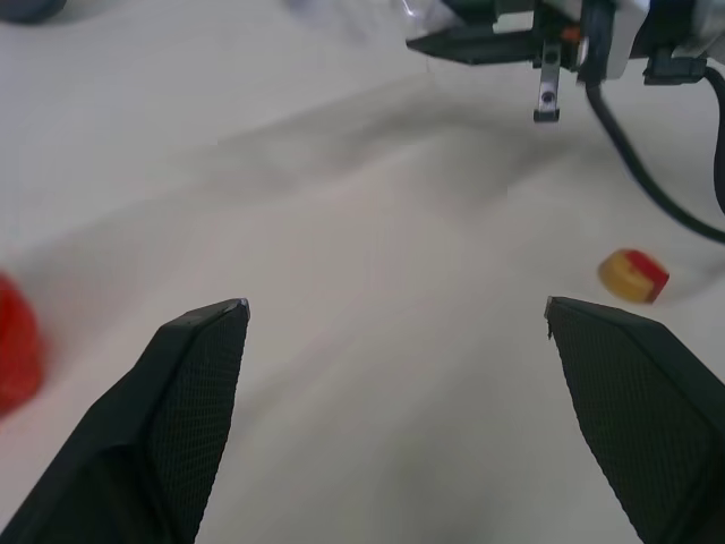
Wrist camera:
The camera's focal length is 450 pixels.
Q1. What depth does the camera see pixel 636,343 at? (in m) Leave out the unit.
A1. 0.072

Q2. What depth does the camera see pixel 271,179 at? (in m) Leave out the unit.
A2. 0.263

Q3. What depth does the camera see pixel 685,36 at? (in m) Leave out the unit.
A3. 0.208

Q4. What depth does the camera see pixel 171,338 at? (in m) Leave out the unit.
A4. 0.073

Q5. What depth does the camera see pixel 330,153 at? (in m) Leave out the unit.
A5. 0.286

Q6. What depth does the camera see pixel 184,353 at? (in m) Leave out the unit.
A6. 0.069

